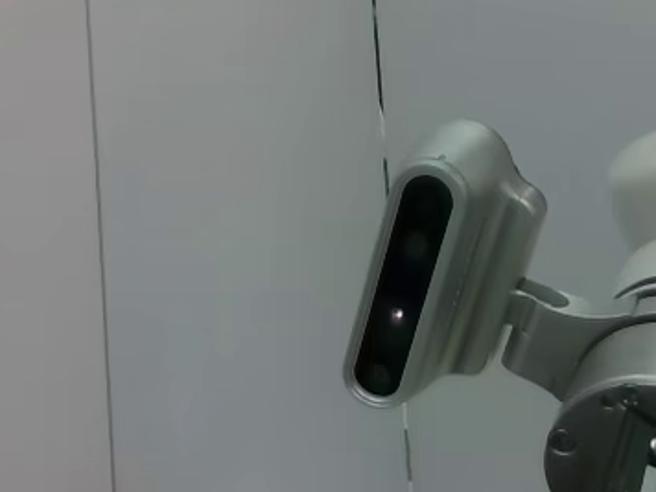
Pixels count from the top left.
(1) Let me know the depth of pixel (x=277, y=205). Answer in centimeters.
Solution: 80.5 centimeters
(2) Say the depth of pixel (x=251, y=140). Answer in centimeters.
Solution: 77.9 centimeters
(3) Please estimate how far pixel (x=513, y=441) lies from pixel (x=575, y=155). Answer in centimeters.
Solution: 23.7 centimeters
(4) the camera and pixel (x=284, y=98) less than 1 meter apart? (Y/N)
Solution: Y
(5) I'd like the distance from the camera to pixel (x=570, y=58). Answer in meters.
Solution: 0.903 meters
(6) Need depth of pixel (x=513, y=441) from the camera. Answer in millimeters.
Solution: 935 millimeters
